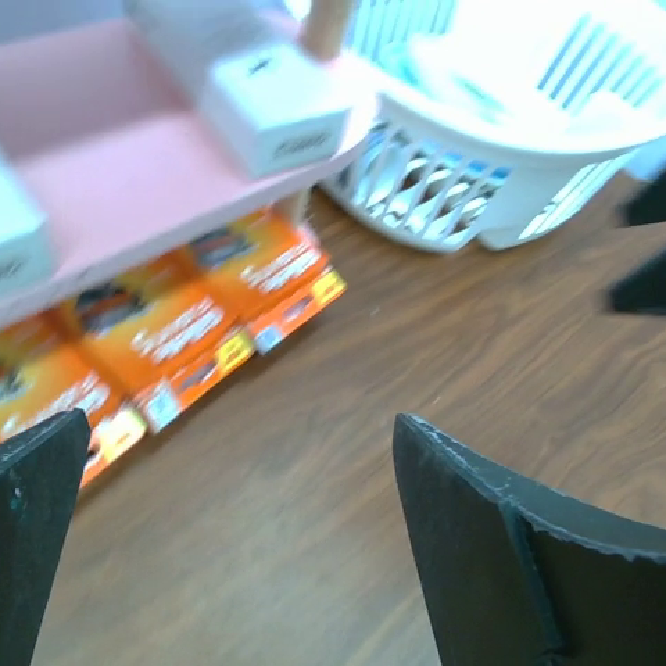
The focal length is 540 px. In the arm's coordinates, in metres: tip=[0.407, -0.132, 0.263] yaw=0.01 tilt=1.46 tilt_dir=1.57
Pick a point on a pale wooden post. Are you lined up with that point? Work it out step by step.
Pale wooden post: pixel (325, 24)
Where the gripper would land if lowered vertically: (211, 596)
Gap right in the picture ≈ 0.049 m
Gap up in the picture ≈ 0.294 m
Picture right, in the arm's axes = (cos(yaw), sin(yaw)) = (cos(0.01), sin(0.01)) = (1.000, 0.010)
Picture up, in the arm's axes = (-sin(yaw), cos(yaw)) = (-0.010, 1.000)
Move = gap right · picture right + gap up · picture up = 0.049 · (1.000, 0.010) + 0.294 · (-0.010, 1.000) = (0.046, 0.294) m
Goal = tip + move = (0.407, -0.132) + (0.046, 0.294) = (0.453, 0.162) m
Length of the move = √(0.046² + 0.294²) = 0.298 m
Lined up (within 0.02 m)? 0.298 ≥ 0.02, so no
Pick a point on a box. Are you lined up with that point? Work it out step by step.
Box: pixel (274, 104)
Where the gripper would land if lowered vertically: (211, 596)
Gap right in the picture ≈ 0.014 m
Gap up in the picture ≈ 0.182 m
Picture right, in the arm's axes = (cos(yaw), sin(yaw)) = (cos(0.01), sin(0.01)) = (1.000, 0.010)
Picture up, in the arm's axes = (-sin(yaw), cos(yaw)) = (-0.010, 1.000)
Move = gap right · picture right + gap up · picture up = 0.014 · (1.000, 0.010) + 0.182 · (-0.010, 1.000) = (0.012, 0.182) m
Goal = tip + move = (0.407, -0.132) + (0.012, 0.182) = (0.419, 0.050) m
Length of the move = √(0.012² + 0.182²) = 0.182 m
Lined up (within 0.02 m)? 0.182 ≥ 0.02, so no
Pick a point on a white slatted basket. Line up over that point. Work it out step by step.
White slatted basket: pixel (443, 179)
Where the gripper would land if lowered vertically: (211, 596)
Gap right in the picture ≈ 0.181 m
Gap up in the picture ≈ 0.318 m
Picture right, in the arm's axes = (cos(yaw), sin(yaw)) = (cos(0.01), sin(0.01)) = (1.000, 0.010)
Picture up, in the arm's axes = (-sin(yaw), cos(yaw)) = (-0.010, 1.000)
Move = gap right · picture right + gap up · picture up = 0.181 · (1.000, 0.010) + 0.318 · (-0.010, 1.000) = (0.178, 0.320) m
Goal = tip + move = (0.407, -0.132) + (0.178, 0.320) = (0.585, 0.188) m
Length of the move = √(0.178² + 0.320²) = 0.366 m
Lined up already (within 0.02 m)? 0.366 ≥ 0.02, so no
